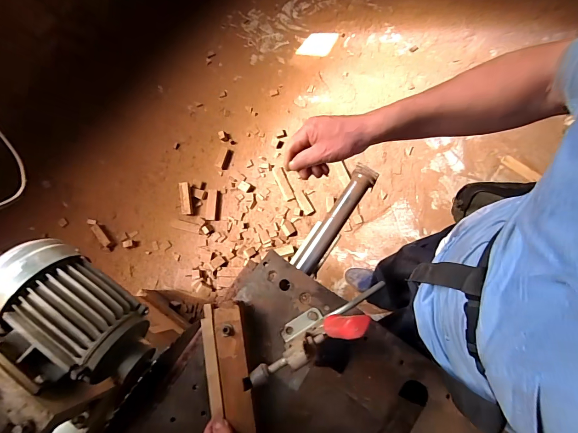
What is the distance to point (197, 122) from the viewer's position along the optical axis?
1470 millimetres

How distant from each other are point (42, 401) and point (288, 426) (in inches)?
14.62

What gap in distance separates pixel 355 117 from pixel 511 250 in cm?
24.1

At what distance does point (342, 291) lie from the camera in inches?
51.44

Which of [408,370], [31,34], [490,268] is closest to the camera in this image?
[490,268]

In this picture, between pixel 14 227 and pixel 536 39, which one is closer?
pixel 14 227

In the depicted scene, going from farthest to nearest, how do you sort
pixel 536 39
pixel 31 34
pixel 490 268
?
1. pixel 536 39
2. pixel 31 34
3. pixel 490 268

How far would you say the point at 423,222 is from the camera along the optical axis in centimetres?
136.5

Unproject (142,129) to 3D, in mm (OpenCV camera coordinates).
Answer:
(-655, -392, 1478)

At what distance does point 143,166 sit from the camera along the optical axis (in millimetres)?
1442

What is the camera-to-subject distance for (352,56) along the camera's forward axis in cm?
156.5

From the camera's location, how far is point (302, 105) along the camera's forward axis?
1512mm

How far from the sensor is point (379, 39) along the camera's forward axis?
5.264 feet

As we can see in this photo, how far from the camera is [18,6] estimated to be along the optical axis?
120.7 centimetres

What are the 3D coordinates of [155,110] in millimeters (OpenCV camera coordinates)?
(-603, -480, 1496)

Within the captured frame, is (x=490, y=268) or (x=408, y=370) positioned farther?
(x=408, y=370)

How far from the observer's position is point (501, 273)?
0.320 metres

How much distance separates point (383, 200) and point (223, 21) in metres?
1.188

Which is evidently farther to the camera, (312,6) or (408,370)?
(312,6)

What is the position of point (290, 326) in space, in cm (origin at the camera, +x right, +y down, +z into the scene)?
(0.3, 17.5, 52.2)

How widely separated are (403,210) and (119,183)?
3.968 feet

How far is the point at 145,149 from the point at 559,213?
1.500m

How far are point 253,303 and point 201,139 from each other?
3.596 ft
